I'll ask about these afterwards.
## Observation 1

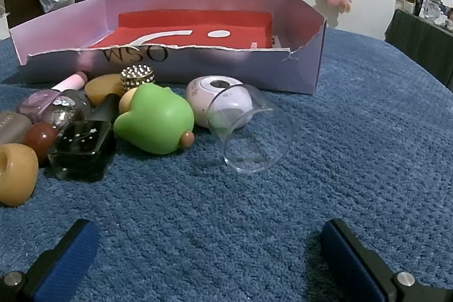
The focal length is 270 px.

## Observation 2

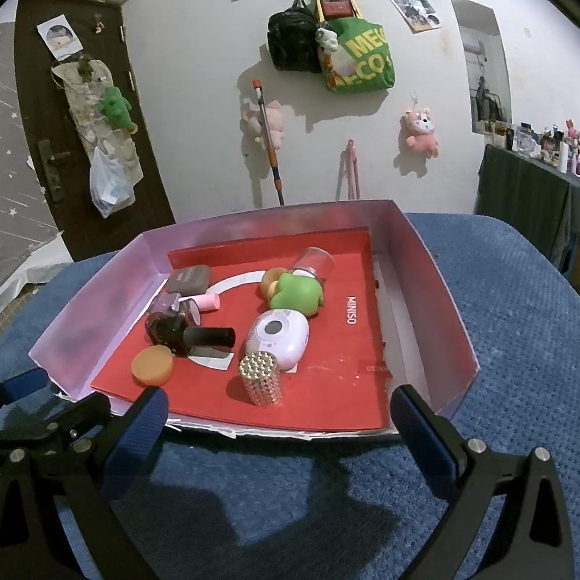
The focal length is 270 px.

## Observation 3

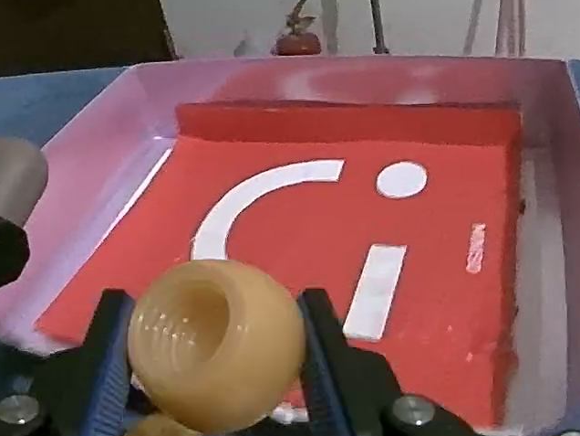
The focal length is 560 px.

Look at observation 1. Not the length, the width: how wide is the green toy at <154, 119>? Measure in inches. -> Around 1.4 inches.
